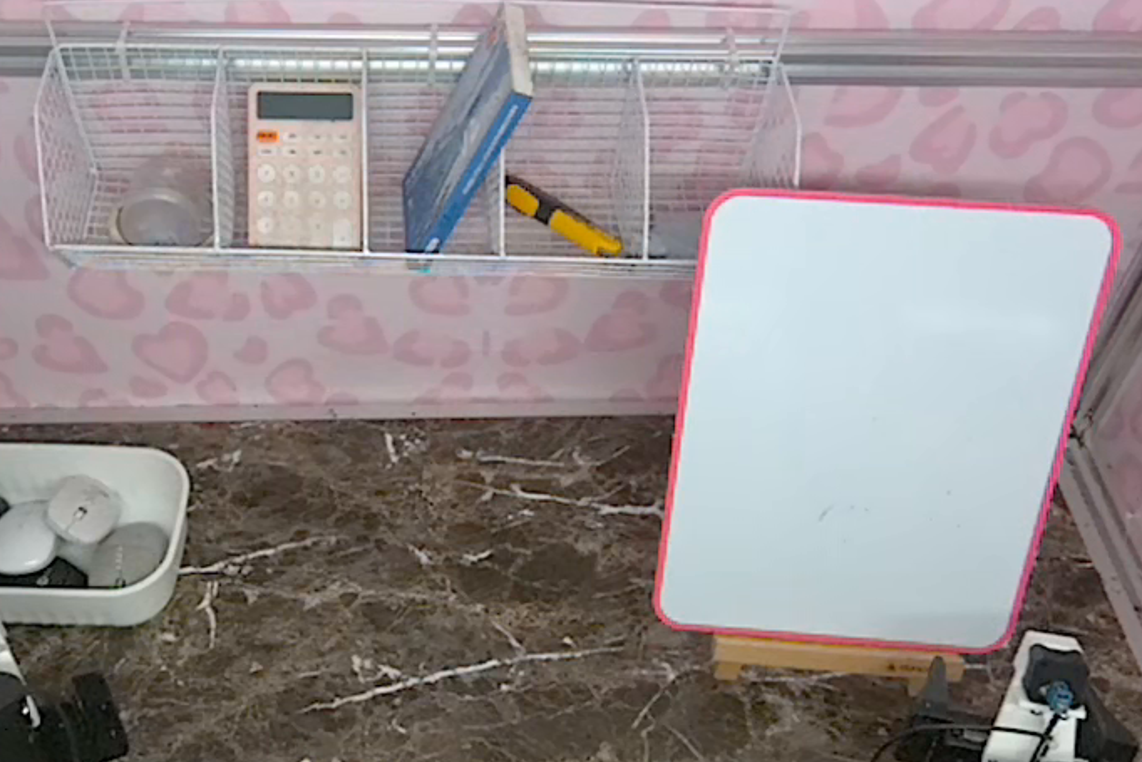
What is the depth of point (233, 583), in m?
1.107
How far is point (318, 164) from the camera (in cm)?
96.8
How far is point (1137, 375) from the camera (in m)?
1.199
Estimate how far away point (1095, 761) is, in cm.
81.1
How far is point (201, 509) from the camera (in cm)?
115.9
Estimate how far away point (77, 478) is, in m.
1.152
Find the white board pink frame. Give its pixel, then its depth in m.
(869, 417), 0.929 m
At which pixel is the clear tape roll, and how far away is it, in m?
(151, 218), 0.992 m
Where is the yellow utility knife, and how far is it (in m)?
(570, 225), 0.995 m
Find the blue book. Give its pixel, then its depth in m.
(454, 171), 0.921 m
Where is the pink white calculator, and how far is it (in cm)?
(305, 178), 96.8 cm
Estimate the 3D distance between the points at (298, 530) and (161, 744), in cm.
23.9
